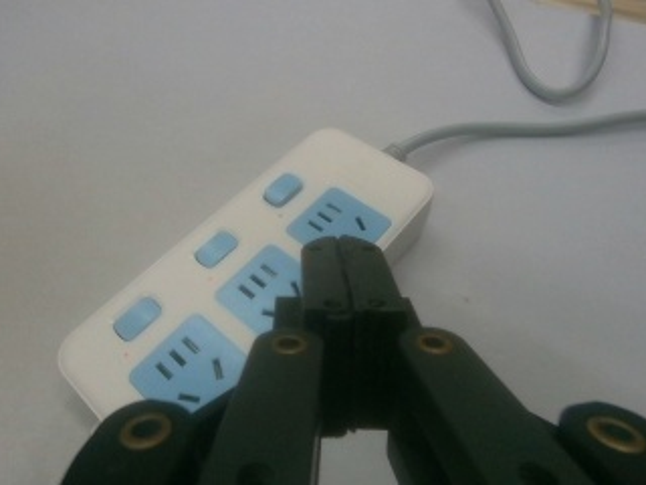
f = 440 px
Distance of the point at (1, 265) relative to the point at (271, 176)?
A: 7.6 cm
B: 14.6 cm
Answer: B
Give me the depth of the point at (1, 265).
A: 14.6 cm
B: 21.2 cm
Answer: B
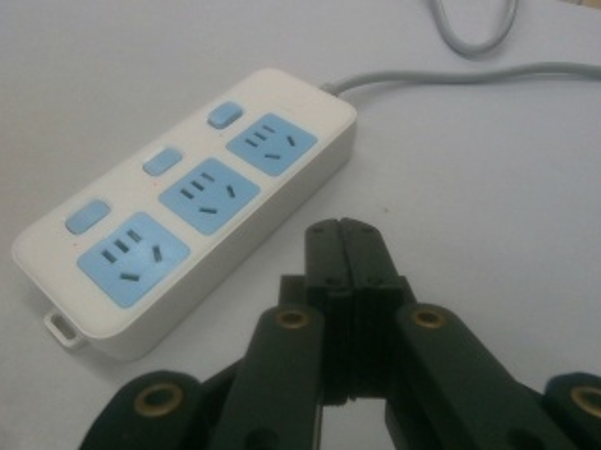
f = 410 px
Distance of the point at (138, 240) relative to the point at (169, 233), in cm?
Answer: 1.3 cm.
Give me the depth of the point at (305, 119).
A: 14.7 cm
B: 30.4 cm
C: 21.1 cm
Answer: C
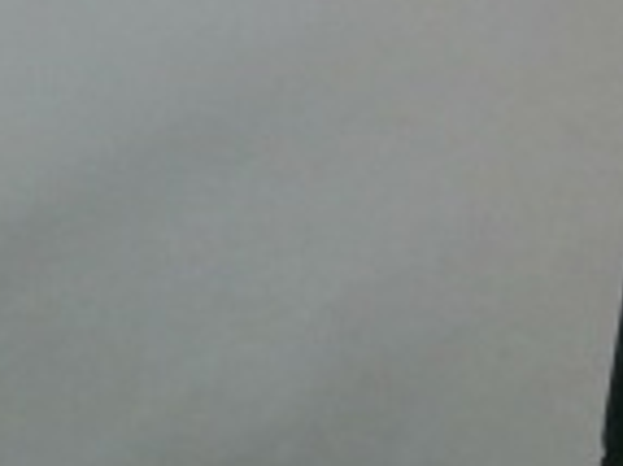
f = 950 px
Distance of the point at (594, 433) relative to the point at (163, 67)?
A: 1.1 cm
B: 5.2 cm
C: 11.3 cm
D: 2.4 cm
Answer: C
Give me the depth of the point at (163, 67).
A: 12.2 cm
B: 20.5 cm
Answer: B
